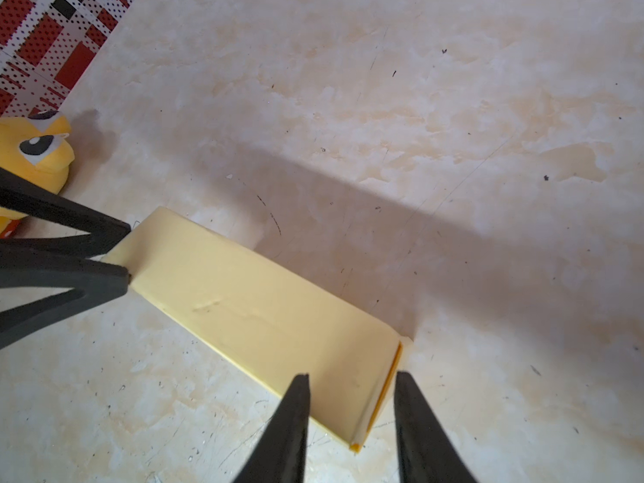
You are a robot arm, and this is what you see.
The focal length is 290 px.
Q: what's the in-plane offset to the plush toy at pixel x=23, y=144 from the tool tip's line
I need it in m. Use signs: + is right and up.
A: -0.331, 0.028
